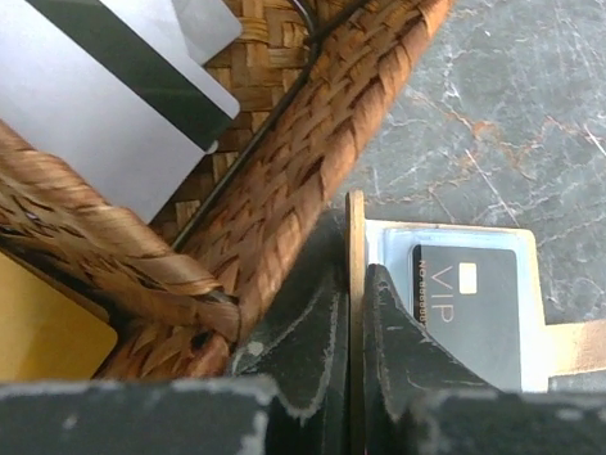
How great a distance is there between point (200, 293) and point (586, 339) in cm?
21.3

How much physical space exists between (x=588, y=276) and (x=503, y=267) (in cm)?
6.8

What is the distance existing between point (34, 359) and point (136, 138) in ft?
0.186

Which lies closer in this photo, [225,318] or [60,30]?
[225,318]

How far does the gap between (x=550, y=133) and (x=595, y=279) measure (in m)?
0.074

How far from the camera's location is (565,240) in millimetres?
246

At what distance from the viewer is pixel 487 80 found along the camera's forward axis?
0.754 feet

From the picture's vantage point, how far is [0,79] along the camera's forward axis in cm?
13.1

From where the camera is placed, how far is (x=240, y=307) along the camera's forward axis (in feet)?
0.284

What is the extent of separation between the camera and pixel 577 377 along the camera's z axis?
0.788ft

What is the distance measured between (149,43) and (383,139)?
0.285 feet

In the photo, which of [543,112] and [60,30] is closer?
[60,30]

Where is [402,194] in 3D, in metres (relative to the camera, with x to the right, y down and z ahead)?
(0.037, -0.012, 0.200)

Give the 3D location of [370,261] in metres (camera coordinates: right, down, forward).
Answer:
(0.023, 0.011, 0.187)

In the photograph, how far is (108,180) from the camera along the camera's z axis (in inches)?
5.54

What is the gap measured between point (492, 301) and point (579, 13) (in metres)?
0.168

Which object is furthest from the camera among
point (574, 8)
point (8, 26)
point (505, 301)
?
point (574, 8)

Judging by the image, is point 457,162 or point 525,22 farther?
point 525,22

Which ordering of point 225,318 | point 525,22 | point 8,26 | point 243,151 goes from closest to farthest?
point 225,318 → point 8,26 → point 243,151 → point 525,22

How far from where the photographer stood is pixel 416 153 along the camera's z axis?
20.6 cm

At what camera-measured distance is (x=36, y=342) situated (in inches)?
4.74

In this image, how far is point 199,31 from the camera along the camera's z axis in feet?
0.518

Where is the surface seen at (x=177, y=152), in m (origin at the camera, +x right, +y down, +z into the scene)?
(-0.032, -0.020, 0.150)
